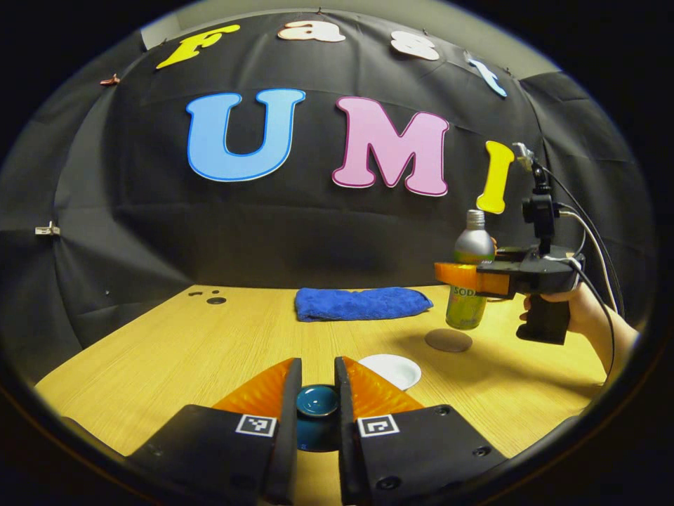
[request] Relative to the camera, is the round brown coaster located at (448, 340) farther off than the blue teacup lid located at (316, 401)?
(A) No
(B) Yes
[reply] B
[request] Which one is closer up, the folded blue cloth located at (361, 304) or the wooden table located at (179, 351)?
(A) the folded blue cloth
(B) the wooden table
[reply] B
[request] Estimate the true distance between the wooden table located at (179, 351) and the white saucer located at (393, 368).
(A) 31 cm
(B) 14 cm
[reply] A
[request] the depth at the white saucer located at (393, 368)?
(A) 106 cm
(B) 48 cm
(C) 10 cm
(D) 22 cm
[reply] D
